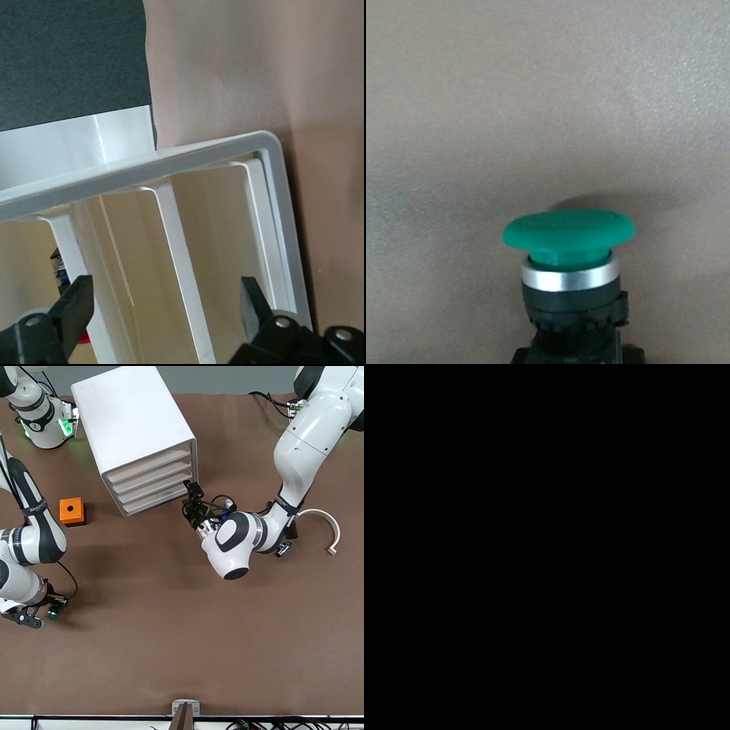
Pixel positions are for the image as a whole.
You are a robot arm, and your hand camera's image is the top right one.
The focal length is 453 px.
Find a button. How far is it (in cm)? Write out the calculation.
Position in the image: (569, 235)
Edges: (503, 239), (629, 239)
Apparent size = 629 - 503 = 126 px
True size ≈ 3.6 cm
Distance = focal length · true size / apparent size = 453 · 3.6 / 126 = 12.9 cm
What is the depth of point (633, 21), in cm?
14.4
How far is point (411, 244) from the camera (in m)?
0.157
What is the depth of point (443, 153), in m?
0.152
